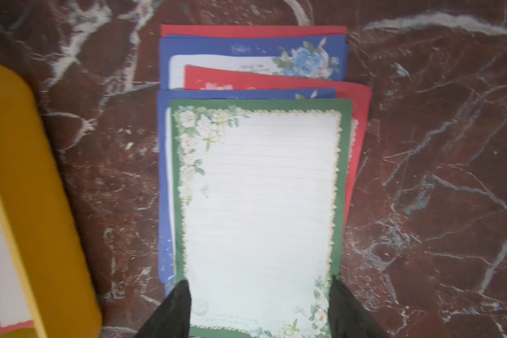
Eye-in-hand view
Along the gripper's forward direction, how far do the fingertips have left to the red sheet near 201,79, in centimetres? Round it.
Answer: Still 16 cm.
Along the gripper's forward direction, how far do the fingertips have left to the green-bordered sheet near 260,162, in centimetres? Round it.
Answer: Still 13 cm.
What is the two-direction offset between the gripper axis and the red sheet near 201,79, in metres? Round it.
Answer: Move 0.06 m to the left and 0.06 m up.
